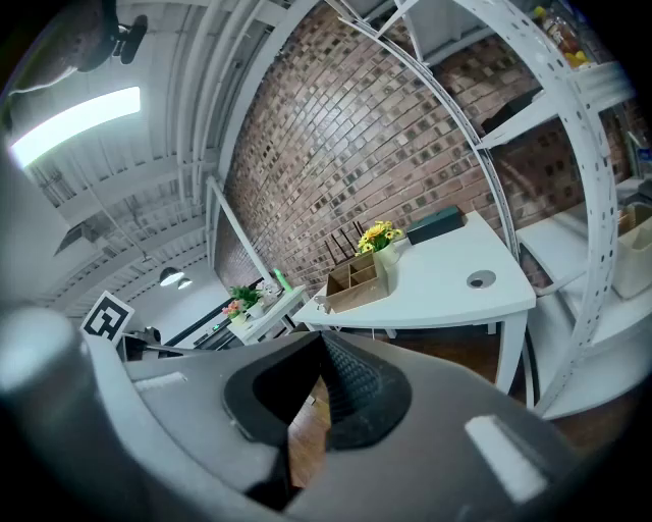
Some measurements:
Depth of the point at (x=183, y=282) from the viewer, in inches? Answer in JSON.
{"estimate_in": 133.3}
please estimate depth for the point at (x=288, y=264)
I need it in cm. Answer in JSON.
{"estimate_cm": 163.9}
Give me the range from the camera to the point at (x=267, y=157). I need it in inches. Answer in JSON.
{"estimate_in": 43.6}
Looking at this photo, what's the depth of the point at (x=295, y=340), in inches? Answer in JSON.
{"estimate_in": 3.7}
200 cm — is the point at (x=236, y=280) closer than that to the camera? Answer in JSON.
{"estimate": false}
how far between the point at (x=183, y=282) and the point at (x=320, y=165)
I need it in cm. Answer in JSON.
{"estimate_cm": 479.2}
